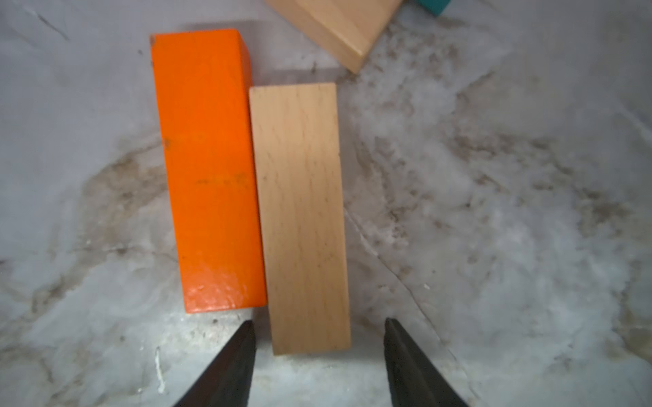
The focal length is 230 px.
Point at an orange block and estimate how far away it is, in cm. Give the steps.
Position in the image: (202, 71)
Opposite edges: (167, 174), (254, 165)
Span in pixels = sqrt((254 - 167)^2 + (174 - 165)^2) = 87 px
Actual span: about 2.9 cm
Depth = focal length * actual span / span in pixels = 230 * 2.9 / 87 = 7.7 cm
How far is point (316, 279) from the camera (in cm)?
8.3
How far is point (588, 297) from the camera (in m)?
0.103
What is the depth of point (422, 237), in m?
0.097
